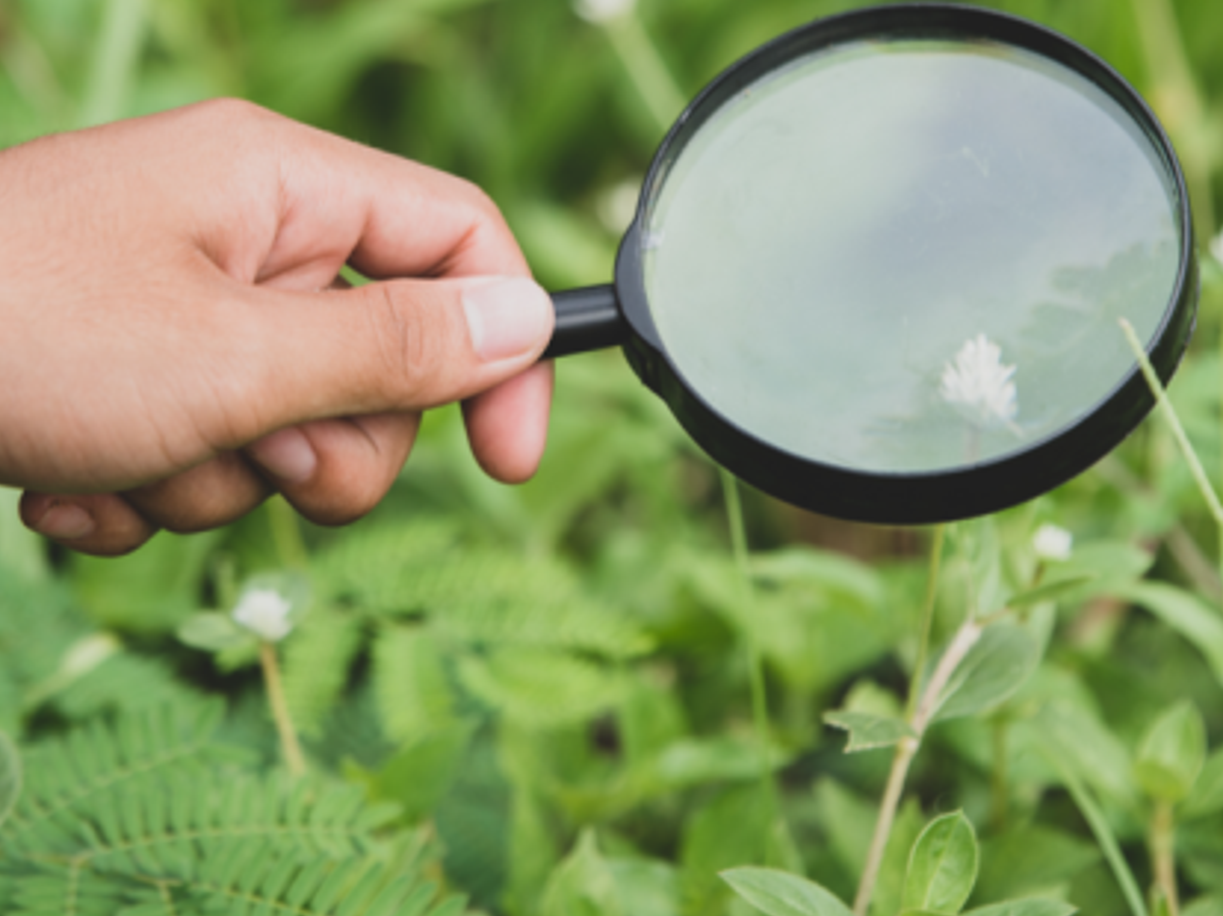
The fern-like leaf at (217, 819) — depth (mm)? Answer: Roughly 478 mm from the viewpoint.
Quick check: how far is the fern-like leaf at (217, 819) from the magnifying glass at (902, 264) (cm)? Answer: Best guess: 14.9 cm.
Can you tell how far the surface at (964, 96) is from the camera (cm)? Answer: Roughly 49.6 cm from the viewpoint.
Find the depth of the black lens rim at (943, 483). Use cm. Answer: Looks like 44.4 cm.
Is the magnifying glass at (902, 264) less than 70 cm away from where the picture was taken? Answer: Yes
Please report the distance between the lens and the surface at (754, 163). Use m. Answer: It's roughly 0.493 m from the lens.
